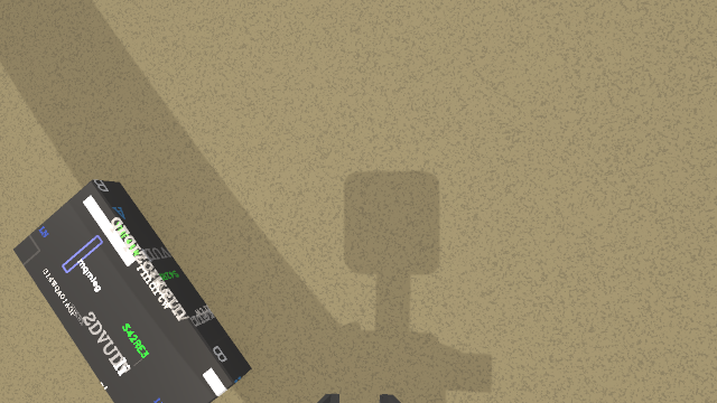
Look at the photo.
Need depth of the box at pixel (129, 302) from the camera. [meters]
Answer:
0.208 m
Give the depth of point (134, 59) relative to the camera. [meters]
Answer:
0.234 m
Please estimate how far the box at pixel (129, 302) lies from point (31, 263). [meters]
Answer:
0.057 m
Distance of point (137, 216) from camera < 0.1 m? (yes/no)
Answer:
no
Let me know whether point (268, 72) is farther from the camera than 0.16 m. (yes/no)
Answer:
yes
what depth is point (31, 263) at
[meters]
Answer:
0.217 m
